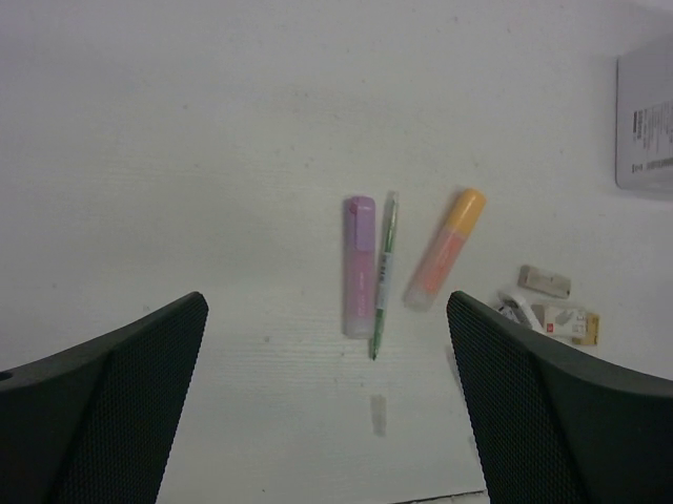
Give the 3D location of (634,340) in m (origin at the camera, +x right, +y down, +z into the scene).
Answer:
(0.316, 0.093, 0.440)

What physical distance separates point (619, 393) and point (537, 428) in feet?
0.090

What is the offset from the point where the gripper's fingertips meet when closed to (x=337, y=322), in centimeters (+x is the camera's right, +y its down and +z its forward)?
(0.3, 3.2, 19.3)

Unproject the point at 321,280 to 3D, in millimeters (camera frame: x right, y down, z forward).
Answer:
(-18, 21, 338)

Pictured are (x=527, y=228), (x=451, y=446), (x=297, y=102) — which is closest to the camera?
(x=297, y=102)

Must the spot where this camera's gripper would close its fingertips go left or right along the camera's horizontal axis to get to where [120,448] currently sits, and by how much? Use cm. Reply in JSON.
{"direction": "left", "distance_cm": 4.4}

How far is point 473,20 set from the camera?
381 millimetres

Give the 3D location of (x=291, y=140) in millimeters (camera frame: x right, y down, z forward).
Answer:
(-41, -93, 331)

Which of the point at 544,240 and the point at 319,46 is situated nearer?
the point at 319,46

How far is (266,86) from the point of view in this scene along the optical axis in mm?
326

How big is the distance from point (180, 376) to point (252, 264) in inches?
7.64

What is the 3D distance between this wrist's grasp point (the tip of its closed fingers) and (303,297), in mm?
188

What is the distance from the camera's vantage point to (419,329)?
0.364 meters

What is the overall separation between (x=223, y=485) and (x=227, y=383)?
79 mm

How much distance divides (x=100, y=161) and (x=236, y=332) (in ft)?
0.521

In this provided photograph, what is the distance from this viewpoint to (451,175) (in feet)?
1.227

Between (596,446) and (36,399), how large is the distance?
0.094 meters

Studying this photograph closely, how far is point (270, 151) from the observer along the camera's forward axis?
0.326 metres

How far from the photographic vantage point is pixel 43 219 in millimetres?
281

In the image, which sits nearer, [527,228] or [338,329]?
[338,329]

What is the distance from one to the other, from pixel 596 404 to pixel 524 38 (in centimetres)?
43.0

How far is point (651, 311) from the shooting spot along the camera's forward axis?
44.7cm

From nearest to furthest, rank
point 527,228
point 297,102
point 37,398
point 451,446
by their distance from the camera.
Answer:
point 37,398
point 297,102
point 451,446
point 527,228

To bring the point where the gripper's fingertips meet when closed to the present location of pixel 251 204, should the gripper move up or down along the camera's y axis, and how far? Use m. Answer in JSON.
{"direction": "up", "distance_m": 0.064}

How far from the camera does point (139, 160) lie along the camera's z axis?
0.980ft

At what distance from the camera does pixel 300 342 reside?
0.333m

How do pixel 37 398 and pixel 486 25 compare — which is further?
pixel 486 25
